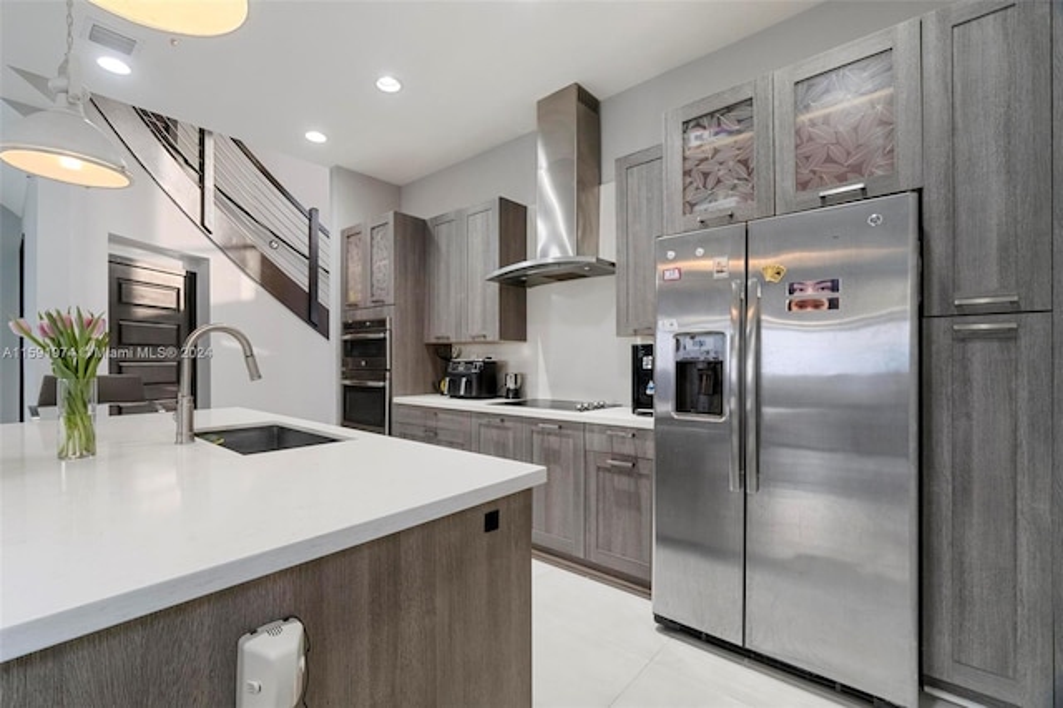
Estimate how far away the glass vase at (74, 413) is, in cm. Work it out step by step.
Edge pixels: (76, 379), (76, 459)
Physical size ≈ 22.4 cm
Size in pixels = 459 − 379 = 80 px
Focal length ≈ 470 px
Depth = focal length × physical size / size in pixels = 470 × 22.4 / 80 = 131.6 cm
